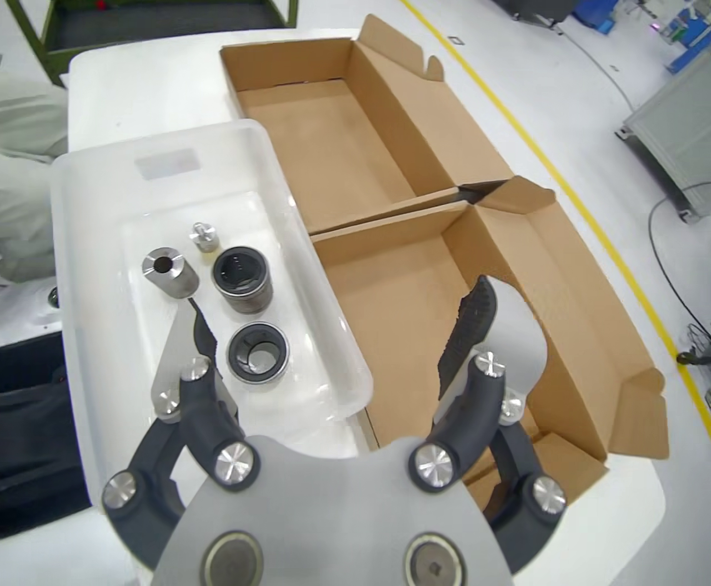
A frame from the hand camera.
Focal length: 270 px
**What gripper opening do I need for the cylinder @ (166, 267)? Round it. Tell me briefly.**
About 4 cm.

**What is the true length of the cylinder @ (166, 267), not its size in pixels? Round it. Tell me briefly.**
Maybe 6 cm.

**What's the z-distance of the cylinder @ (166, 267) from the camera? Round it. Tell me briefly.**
About 27 cm.

